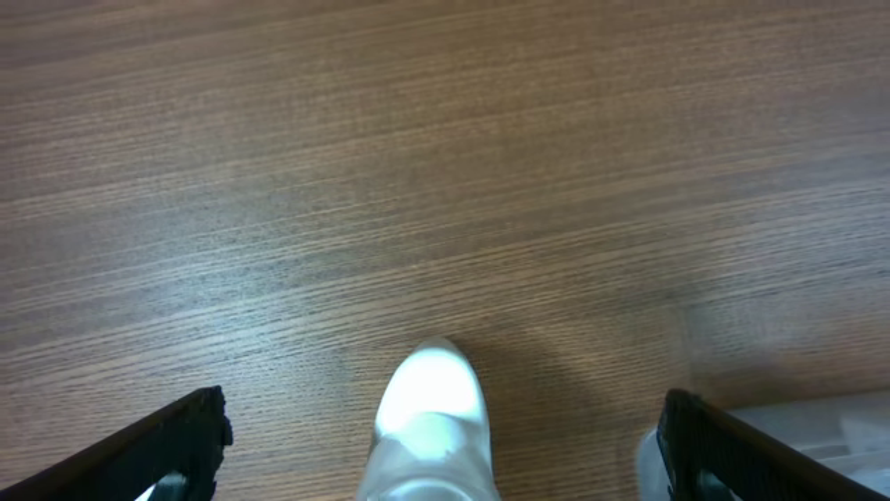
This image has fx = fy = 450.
Taken left-right from the claw, the container at pixel <793, 430> is located 6.4 in to the right.
Along where the gripper points, the separation between its tips and the container at pixel <793, 430> is 3.2 in.
From the hand camera's perspective, the container at pixel <793, 430> is offset from the gripper centerline by 3.8 in down.
